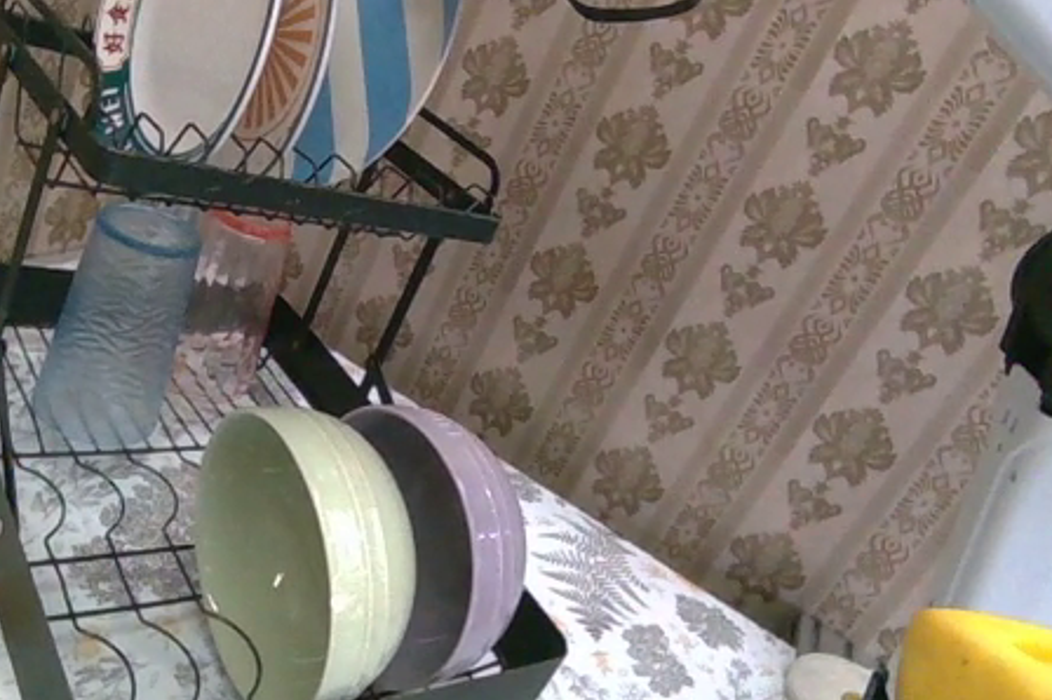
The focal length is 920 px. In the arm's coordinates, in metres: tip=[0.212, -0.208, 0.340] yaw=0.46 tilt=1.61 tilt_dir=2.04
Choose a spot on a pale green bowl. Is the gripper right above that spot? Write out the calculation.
Pale green bowl: at (301, 564)
Spot straight below the gripper: below the image
Offset right in the image ≈ 0.027 m
Offset up in the image ≈ 0.332 m
Image right, in the arm's axes = (cos(yaw), sin(yaw)) = (cos(0.46), sin(0.46)) = (0.896, 0.444)
Image up, in the arm's axes = (-sin(yaw), cos(yaw)) = (-0.444, 0.896)
Move = offset right × image right + offset up × image up = 0.027 × (0.896, 0.444) + 0.332 × (-0.444, 0.896) = (-0.123, 0.309) m
Target = tip + move = (0.212, -0.208) + (-0.123, 0.309) = (0.089, 0.101) m
Length of the move = √((-0.123)² + 0.309²) = 0.333 m
Lined up (within 0.02 m)? 0.333 ≥ 0.02, so no
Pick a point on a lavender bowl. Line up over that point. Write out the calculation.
Lavender bowl: at (466, 529)
Spot straight below the gripper: below the image
Offset right in the image ≈ 0.092 m
Offset up in the image ≈ 0.300 m
Image right, in the arm's axes = (cos(yaw), sin(yaw)) = (cos(0.46), sin(0.46)) = (0.896, 0.444)
Image up, in the arm's axes = (-sin(yaw), cos(yaw)) = (-0.444, 0.896)
Move = offset right × image right + offset up × image up = 0.092 × (0.896, 0.444) + 0.300 × (-0.444, 0.896) = (-0.051, 0.310) m
Target = tip + move = (0.212, -0.208) + (-0.051, 0.310) = (0.161, 0.102) m
Length of the move = √((-0.051)² + 0.310²) = 0.314 m
Already lined up (within 0.02 m)? 0.314 ≥ 0.02, so no
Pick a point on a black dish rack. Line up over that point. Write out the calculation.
Black dish rack: at (8, 494)
Spot straight below the gripper: below the image
Offset right in the image ≈ -0.125 m
Offset up in the image ≈ 0.309 m
Image right, in the arm's axes = (cos(yaw), sin(yaw)) = (cos(0.46), sin(0.46)) = (0.896, 0.444)
Image up, in the arm's axes = (-sin(yaw), cos(yaw)) = (-0.444, 0.896)
Move = offset right × image right + offset up × image up = -0.125 × (0.896, 0.444) + 0.309 × (-0.444, 0.896) = (-0.249, 0.221) m
Target = tip + move = (0.212, -0.208) + (-0.249, 0.221) = (-0.037, 0.013) m
Length of the move = √((-0.249)² + 0.221²) = 0.333 m
Already lined up (within 0.02 m)? 0.333 ≥ 0.02, so no
